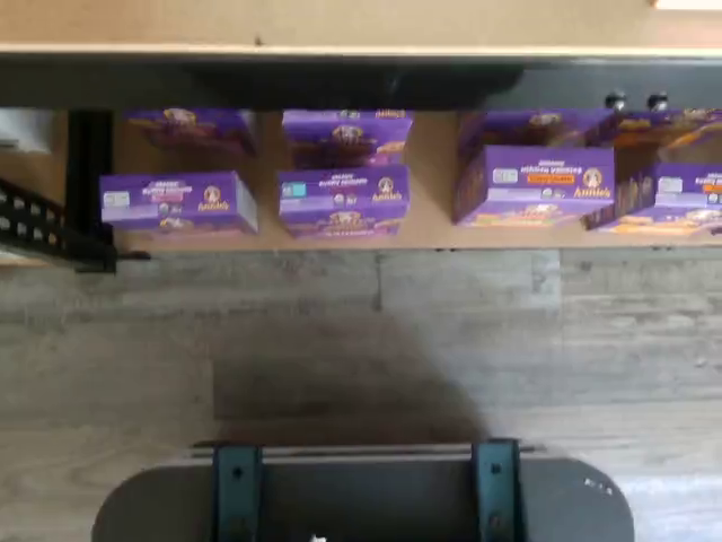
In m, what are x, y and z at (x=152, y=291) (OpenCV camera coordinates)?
(-0.315, 0.012, 0.986)

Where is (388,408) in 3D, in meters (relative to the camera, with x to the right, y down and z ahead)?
(0.026, 0.180, 0.982)

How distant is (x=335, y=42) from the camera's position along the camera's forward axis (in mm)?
270

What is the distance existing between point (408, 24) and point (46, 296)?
0.865 metres

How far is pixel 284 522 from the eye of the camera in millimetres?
646

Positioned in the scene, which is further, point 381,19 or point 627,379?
point 627,379

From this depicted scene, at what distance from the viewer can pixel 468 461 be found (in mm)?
656

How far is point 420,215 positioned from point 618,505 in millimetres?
448

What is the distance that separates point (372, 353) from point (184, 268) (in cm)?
30.1

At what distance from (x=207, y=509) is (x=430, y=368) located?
0.432 metres

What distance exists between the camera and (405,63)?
0.284 m

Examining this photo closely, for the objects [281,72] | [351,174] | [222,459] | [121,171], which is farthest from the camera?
[121,171]

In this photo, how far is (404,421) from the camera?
0.981m

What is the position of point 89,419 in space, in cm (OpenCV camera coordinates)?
(-39.9, 19.3, 97.2)

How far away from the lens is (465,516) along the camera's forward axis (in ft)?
2.129

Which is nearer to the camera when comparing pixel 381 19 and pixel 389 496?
pixel 381 19

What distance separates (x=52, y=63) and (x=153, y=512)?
47.1 cm

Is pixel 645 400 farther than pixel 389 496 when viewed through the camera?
Yes

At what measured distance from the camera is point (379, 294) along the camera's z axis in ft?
3.259

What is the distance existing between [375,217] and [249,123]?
20.3 cm

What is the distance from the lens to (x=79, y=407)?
97.3 cm

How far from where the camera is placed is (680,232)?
0.885 meters

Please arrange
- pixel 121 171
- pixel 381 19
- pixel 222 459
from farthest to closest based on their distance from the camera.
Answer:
pixel 121 171
pixel 222 459
pixel 381 19
